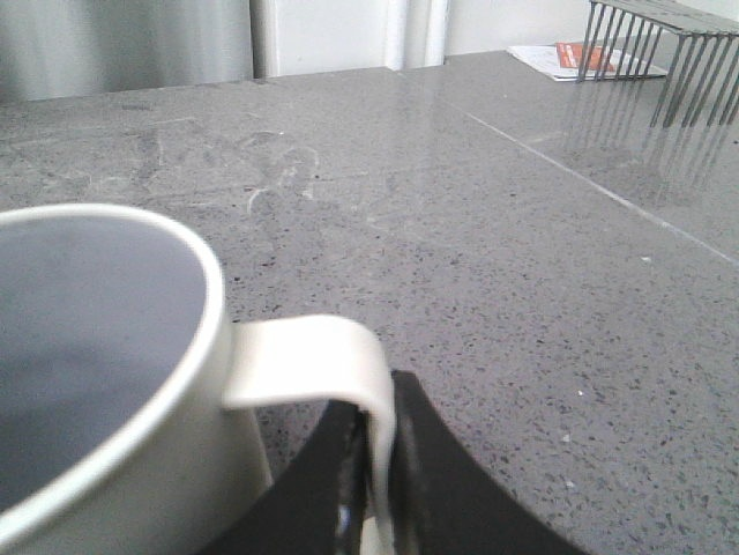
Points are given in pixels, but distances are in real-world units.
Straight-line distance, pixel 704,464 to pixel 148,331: 195mm.
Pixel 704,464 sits 204mm from the camera.
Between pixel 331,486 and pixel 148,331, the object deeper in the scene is pixel 148,331.
